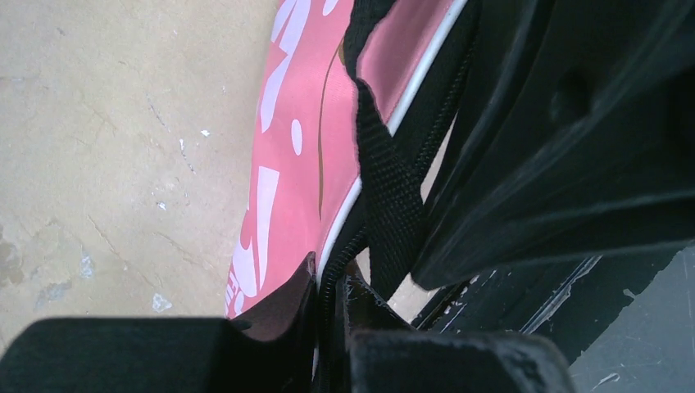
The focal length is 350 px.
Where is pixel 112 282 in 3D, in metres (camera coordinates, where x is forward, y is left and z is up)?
(0.299, 0.206, -0.070)

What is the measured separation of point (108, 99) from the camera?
0.919ft

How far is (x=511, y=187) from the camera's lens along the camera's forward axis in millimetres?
80

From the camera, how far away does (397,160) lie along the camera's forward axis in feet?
0.311

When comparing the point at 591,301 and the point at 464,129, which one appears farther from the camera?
the point at 591,301

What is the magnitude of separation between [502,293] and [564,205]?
22.7 centimetres

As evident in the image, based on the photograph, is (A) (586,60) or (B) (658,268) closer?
(A) (586,60)

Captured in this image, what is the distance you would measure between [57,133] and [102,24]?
0.313 feet

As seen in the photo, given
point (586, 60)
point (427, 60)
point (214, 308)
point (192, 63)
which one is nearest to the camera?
point (586, 60)

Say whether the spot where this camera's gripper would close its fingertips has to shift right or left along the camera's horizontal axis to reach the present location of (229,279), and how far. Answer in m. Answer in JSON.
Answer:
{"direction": "left", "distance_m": 0.091}

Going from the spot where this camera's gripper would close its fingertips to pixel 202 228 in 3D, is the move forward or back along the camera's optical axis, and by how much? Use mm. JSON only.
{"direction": "forward", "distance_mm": 143}

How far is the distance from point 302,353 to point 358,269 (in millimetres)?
42

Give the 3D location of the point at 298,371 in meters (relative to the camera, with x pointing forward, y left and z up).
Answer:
(0.080, 0.012, -0.039)

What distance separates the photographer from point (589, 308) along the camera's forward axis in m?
0.284

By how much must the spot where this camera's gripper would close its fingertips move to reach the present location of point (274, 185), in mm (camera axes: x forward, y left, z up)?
(41, 34, 33)

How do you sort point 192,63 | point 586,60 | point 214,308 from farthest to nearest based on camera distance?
1. point 214,308
2. point 192,63
3. point 586,60

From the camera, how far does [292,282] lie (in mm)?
108

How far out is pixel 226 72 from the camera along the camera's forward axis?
27.6 centimetres

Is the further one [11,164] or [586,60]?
[11,164]

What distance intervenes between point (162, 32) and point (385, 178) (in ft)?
0.881

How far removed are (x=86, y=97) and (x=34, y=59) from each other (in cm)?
4.9

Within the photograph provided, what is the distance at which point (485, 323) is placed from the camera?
29.2cm

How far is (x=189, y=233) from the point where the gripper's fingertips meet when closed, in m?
0.193

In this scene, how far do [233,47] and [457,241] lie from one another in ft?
0.822

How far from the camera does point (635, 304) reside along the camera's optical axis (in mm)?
282

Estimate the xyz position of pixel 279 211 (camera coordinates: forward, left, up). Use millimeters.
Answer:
(182, 38, -6)

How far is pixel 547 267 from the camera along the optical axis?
0.285m
